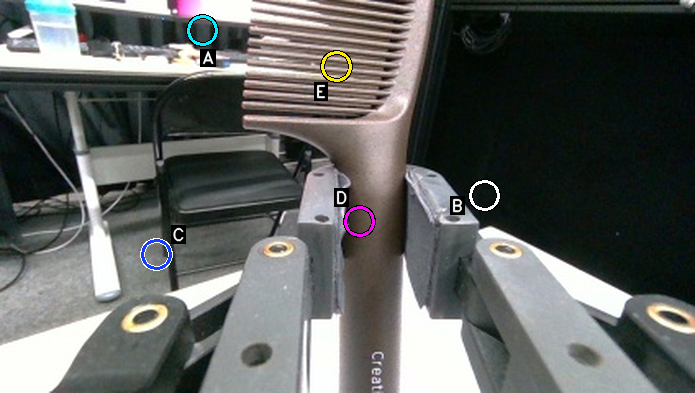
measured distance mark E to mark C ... 1.6 metres
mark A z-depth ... 1.5 metres
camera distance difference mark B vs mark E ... 1.2 metres
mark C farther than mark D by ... 1.3 metres
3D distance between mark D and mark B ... 1.3 metres
